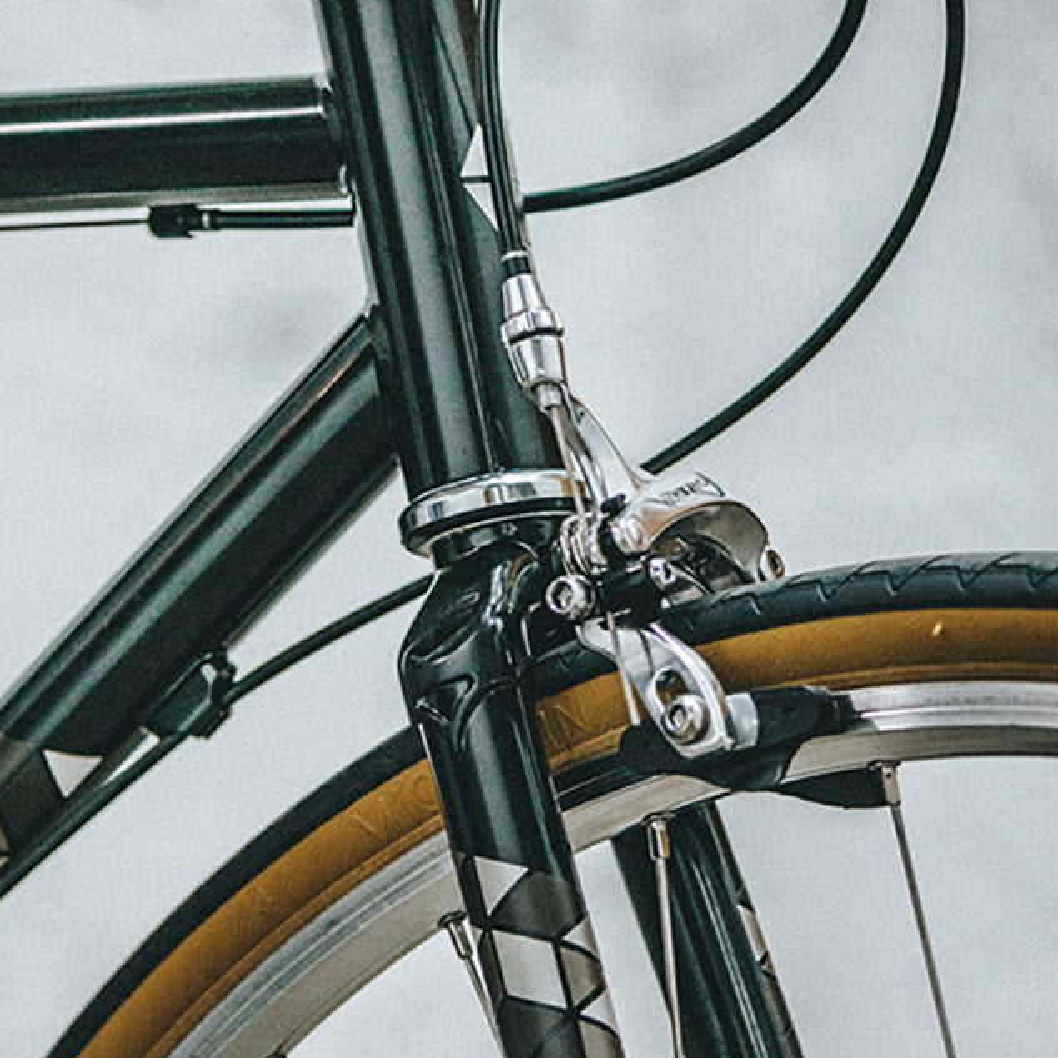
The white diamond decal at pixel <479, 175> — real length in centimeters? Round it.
3 cm.
